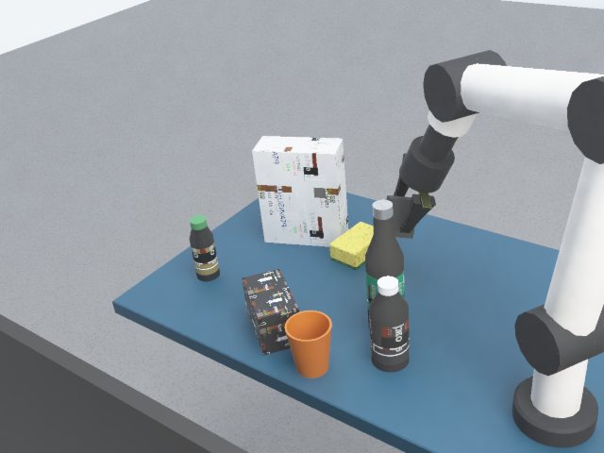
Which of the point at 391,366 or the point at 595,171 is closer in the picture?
the point at 595,171

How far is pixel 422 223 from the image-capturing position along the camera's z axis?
143.3 centimetres

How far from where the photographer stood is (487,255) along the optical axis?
1321mm

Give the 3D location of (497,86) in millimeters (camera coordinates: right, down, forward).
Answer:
(241, -172, 876)

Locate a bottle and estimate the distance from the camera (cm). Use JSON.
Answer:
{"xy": [203, 249], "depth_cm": 129.1}

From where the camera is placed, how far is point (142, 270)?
2804 mm

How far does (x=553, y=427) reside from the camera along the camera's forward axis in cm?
92.6

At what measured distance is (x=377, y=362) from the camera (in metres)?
1.089

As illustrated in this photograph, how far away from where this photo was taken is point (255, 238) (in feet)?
4.728

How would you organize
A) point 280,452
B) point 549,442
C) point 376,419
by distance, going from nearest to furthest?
point 549,442, point 376,419, point 280,452

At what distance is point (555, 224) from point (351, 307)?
6.050 ft

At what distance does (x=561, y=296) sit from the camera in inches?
32.88

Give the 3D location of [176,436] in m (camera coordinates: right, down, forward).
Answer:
(-0.130, 0.219, 0.742)

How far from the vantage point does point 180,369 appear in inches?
90.65

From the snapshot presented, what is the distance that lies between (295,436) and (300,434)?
1.5cm

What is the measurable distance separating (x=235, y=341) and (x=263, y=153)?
35.3 cm

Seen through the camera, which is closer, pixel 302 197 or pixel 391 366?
pixel 391 366

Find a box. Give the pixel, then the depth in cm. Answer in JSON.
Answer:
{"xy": [301, 190], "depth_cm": 133.5}

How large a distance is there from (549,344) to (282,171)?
24.48 inches

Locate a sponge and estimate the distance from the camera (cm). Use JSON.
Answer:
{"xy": [352, 246], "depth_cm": 131.6}
